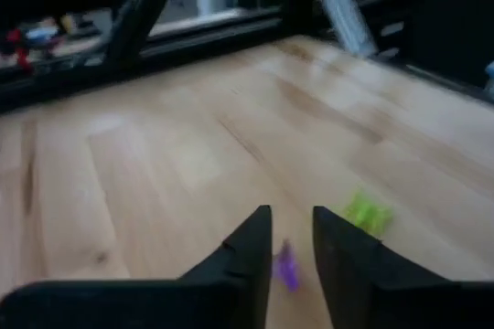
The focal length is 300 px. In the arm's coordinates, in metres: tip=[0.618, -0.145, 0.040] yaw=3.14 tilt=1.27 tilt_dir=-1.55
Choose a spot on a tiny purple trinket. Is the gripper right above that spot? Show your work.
Tiny purple trinket: at (284, 261)
Going straight down, the gripper lands at: (294, 272)
Offset right in the image ≈ -0.004 m
Offset up in the image ≈ 0.004 m
Image right, in the arm's axes = (cos(yaw), sin(yaw)) = (cos(3.14), sin(3.14)) = (-1.000, 0.002)
Image up, in the arm's axes = (-sin(yaw), cos(yaw)) = (-0.002, -1.000)
Move = offset right × image right + offset up × image up = -0.004 × (-1.000, 0.002) + 0.004 × (-0.002, -1.000) = (0.004, -0.004) m
Goal = tip + move = (0.618, -0.145) + (0.004, -0.004) = (0.622, -0.149) m
Distance to move = √(0.004² + (-0.004)²) = 0.006 m
Lined up (within 0.02 m)? 0.006 < 0.02, so yes
